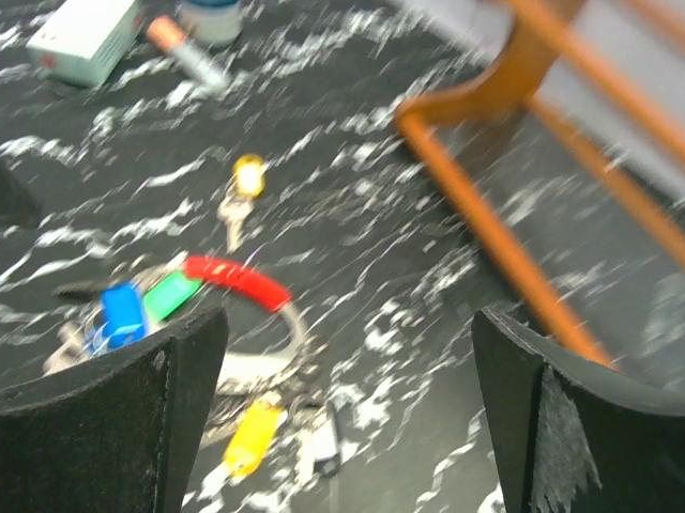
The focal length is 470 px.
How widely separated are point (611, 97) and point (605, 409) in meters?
0.294

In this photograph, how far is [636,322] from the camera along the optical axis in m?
0.376

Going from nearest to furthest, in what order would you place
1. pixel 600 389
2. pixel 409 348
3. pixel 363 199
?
1. pixel 600 389
2. pixel 409 348
3. pixel 363 199

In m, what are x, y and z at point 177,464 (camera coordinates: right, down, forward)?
(-0.039, 0.050, 0.113)

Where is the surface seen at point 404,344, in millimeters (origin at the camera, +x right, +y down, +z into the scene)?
(46, 66, 343)

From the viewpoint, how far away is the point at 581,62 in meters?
0.304

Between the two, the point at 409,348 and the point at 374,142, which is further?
the point at 374,142

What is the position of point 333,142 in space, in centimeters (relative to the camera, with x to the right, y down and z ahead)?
(-0.8, -11.2, 45.8)

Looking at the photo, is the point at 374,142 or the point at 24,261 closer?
the point at 24,261

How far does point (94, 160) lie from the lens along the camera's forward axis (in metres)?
0.407

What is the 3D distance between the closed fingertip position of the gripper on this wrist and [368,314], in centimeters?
20.7

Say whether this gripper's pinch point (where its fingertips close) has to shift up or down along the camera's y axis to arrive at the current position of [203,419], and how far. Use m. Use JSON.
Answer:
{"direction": "down", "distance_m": 0.027}

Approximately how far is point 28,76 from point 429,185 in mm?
394

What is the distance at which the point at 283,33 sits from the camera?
1.818ft

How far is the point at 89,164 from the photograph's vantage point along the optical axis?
404 millimetres

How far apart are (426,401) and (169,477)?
23.9cm

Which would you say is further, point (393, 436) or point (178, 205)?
point (178, 205)

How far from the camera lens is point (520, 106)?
514 mm

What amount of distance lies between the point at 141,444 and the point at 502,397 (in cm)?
8.4

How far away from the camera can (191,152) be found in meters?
0.426

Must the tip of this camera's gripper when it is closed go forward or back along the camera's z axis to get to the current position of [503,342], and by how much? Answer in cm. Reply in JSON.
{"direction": "back", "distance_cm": 3.6}

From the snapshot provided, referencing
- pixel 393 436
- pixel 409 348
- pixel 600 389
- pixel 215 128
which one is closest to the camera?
pixel 600 389

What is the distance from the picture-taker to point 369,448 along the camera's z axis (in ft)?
0.976

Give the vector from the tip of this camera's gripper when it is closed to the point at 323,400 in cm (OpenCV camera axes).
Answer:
(-1.4, 7.8, 16.3)

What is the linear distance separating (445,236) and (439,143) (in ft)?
0.385

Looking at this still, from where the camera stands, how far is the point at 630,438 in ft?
0.193

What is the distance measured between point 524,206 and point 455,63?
0.777 feet
